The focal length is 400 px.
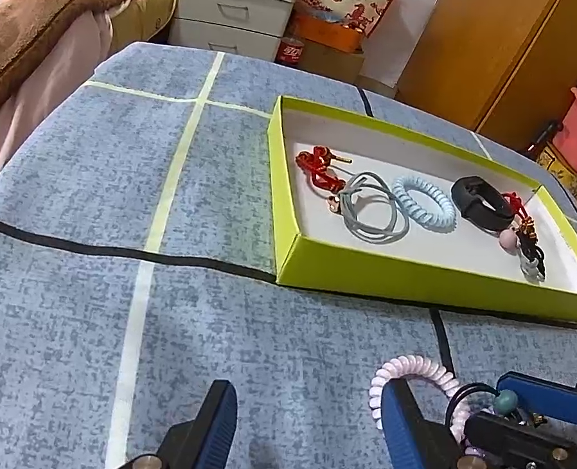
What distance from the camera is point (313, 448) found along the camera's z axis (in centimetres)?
14.0

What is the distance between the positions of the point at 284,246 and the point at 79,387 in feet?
0.364

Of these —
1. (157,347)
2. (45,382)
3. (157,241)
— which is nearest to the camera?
(45,382)

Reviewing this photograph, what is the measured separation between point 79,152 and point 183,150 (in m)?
0.068

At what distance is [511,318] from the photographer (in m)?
0.230

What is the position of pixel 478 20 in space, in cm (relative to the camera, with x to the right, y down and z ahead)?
(64.6, -78.0, 113.4)

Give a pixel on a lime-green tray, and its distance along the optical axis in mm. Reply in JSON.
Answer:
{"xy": [416, 286], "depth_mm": 198}

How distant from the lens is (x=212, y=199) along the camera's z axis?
0.223 m

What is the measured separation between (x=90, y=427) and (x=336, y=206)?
18.4 cm

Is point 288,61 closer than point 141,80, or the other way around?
point 141,80

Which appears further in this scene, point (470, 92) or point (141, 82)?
point (470, 92)

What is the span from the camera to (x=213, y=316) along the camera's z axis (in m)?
0.169

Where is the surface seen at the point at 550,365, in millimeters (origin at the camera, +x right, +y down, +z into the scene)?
(177, 83, 212)

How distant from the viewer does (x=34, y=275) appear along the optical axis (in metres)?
0.151

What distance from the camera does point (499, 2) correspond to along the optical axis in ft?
3.313

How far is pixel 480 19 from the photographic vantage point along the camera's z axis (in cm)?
111.6

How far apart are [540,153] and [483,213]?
1032 millimetres

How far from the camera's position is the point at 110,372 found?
0.442 feet

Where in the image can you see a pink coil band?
[410, 369]
